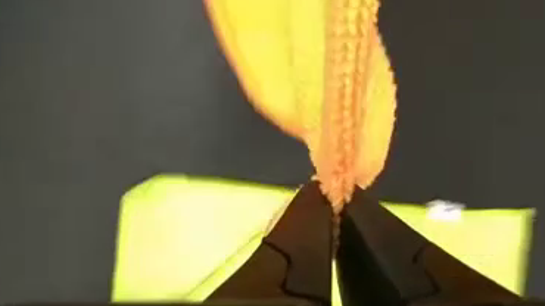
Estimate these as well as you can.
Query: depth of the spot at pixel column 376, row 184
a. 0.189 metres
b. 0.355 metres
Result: b
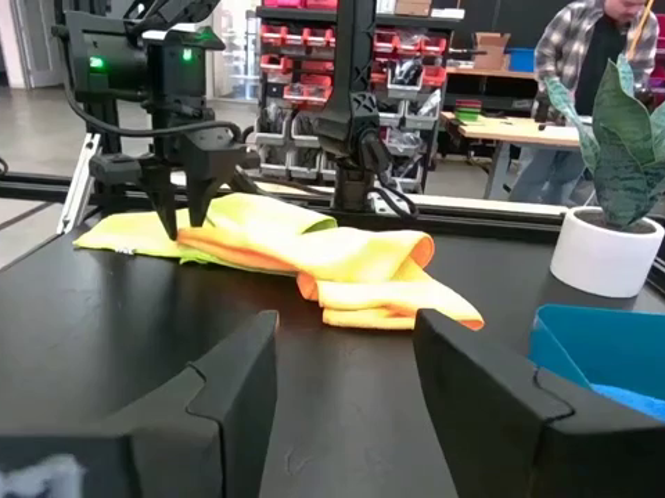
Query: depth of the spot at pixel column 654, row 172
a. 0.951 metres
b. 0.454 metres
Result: b
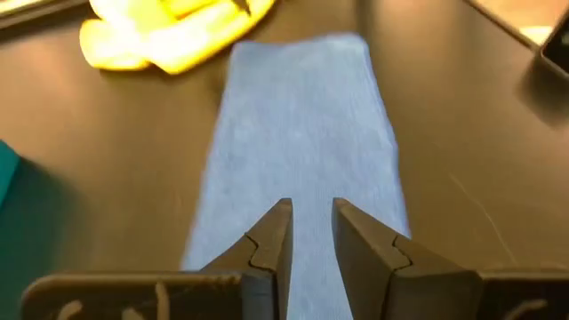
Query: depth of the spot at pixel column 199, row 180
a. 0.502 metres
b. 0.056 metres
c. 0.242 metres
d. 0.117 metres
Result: c
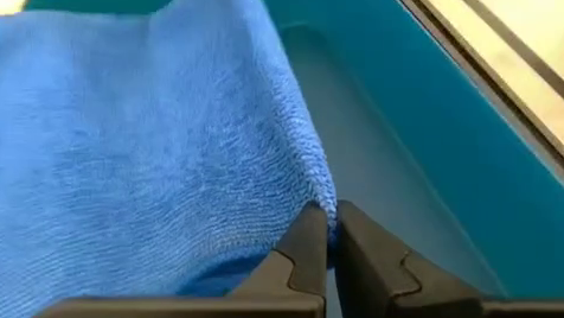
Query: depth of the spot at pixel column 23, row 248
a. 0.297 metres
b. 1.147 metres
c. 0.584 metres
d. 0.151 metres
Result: d
